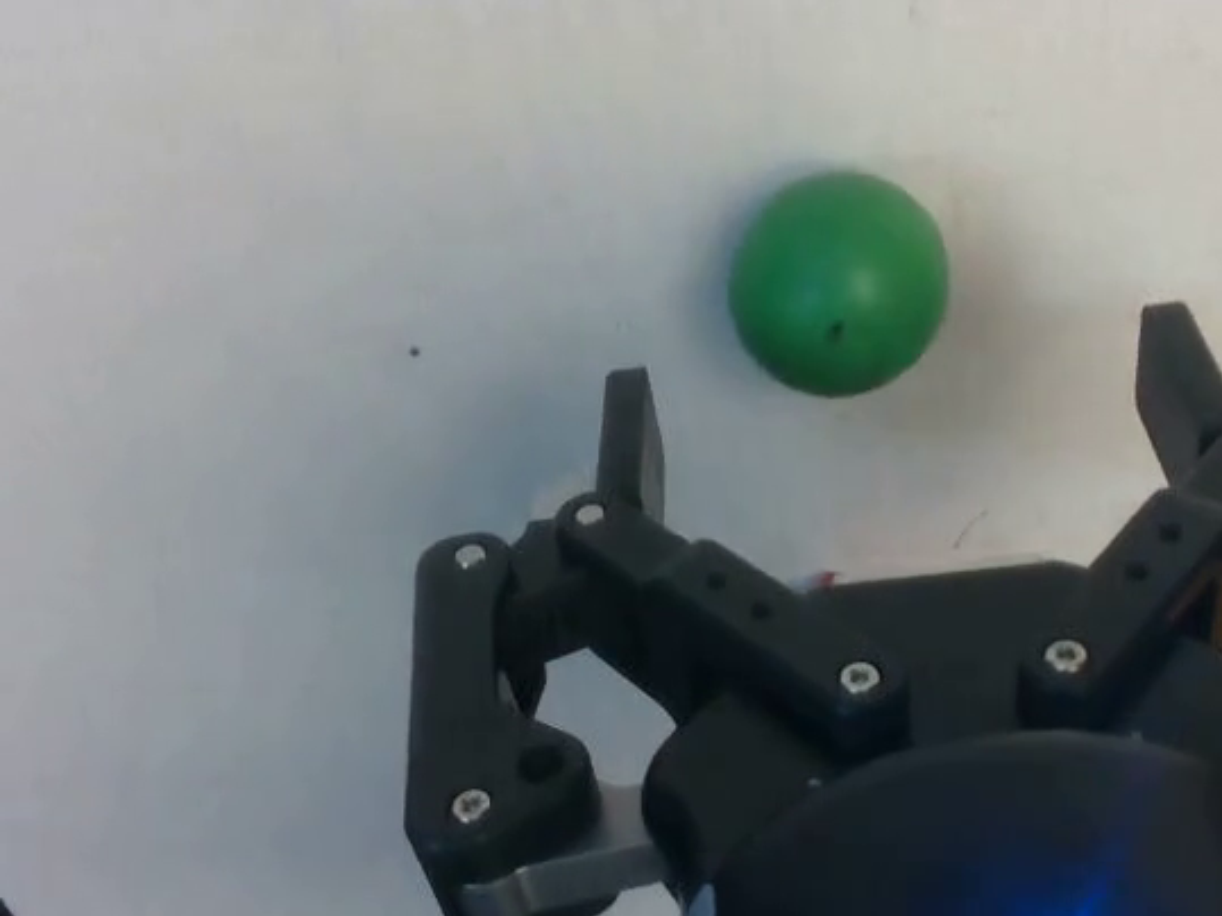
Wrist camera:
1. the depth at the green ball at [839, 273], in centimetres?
25.5 centimetres
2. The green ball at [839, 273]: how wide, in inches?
1.6 inches
